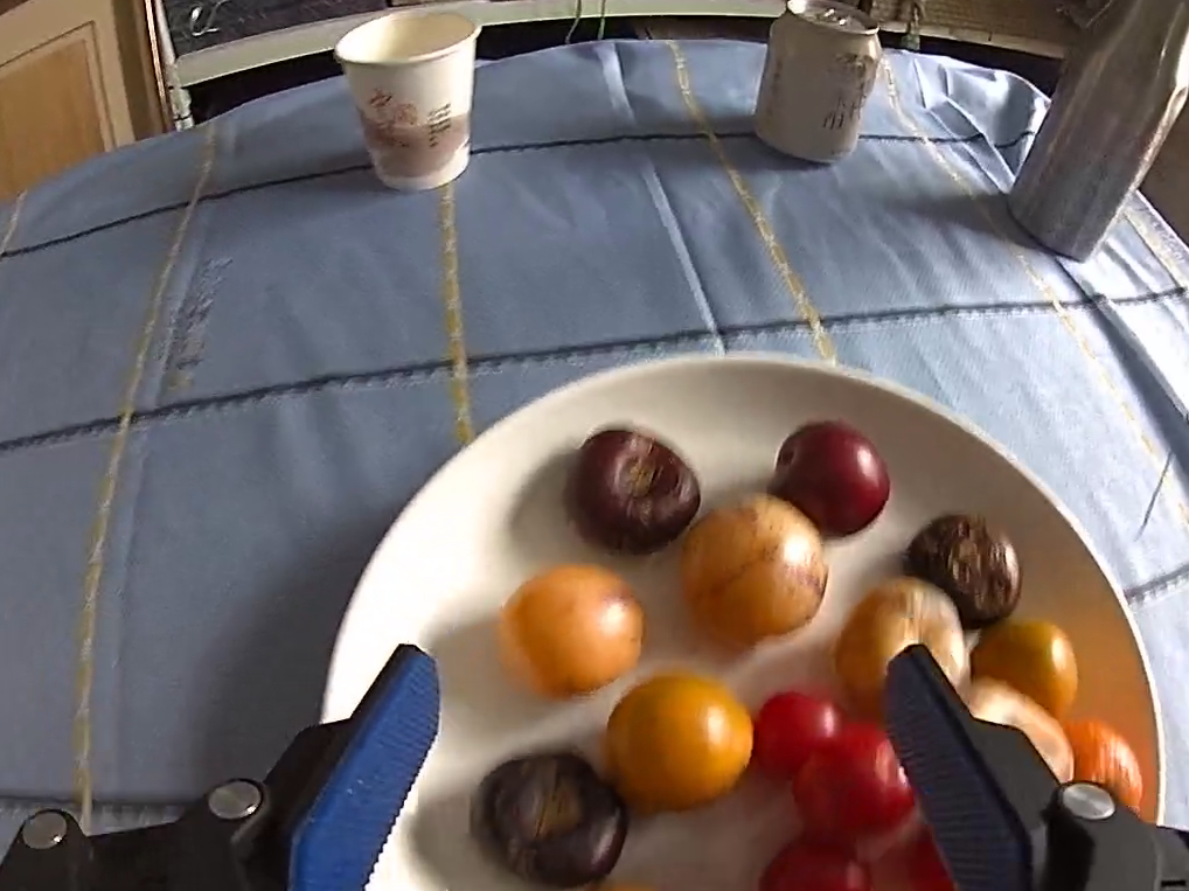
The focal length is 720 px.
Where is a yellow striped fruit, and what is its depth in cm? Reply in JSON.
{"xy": [753, 569], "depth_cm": 19.6}
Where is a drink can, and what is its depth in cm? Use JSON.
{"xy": [818, 78], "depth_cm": 34.6}
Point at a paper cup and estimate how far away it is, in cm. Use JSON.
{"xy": [409, 102], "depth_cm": 29.8}
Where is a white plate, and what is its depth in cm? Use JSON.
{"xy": [438, 545], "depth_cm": 20.5}
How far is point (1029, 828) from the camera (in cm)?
6.8
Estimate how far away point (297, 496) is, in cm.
24.1
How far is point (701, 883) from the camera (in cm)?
17.8
